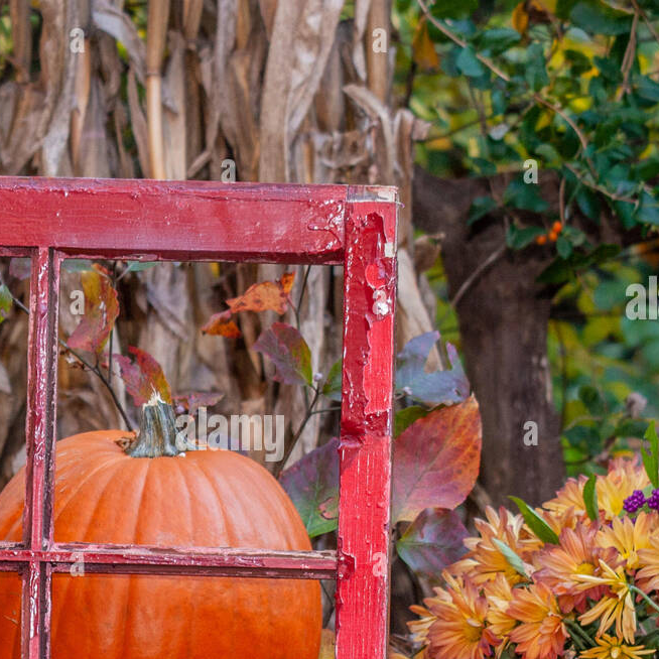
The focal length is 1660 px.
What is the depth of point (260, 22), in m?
1.803
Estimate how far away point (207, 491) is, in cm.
146.4
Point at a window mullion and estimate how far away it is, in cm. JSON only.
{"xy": [38, 519], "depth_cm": 127.5}
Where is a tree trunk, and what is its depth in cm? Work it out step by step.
Position in the image: (499, 339)
Edge pixels: (456, 181), (540, 501)
Size in the image = sqrt((540 - 456)**2 + (501 - 181)**2) = 331 px
Physical size ~ 41.1 cm
Depth = focal length * physical size / size in the image = 1660 * 41.1 / 331 = 206.1 cm
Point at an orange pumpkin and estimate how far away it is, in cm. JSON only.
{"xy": [147, 619], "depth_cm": 142.7}
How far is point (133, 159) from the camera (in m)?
1.868
